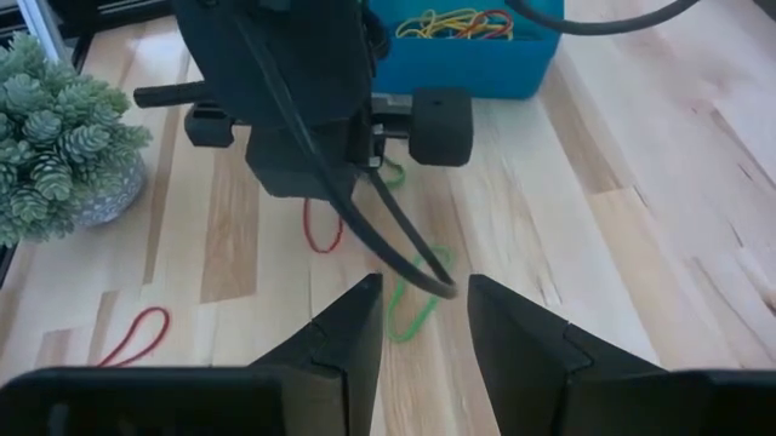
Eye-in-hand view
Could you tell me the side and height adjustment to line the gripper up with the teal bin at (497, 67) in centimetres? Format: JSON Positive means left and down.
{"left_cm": -7.8, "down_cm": -6.1}
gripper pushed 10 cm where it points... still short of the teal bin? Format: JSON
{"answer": true}
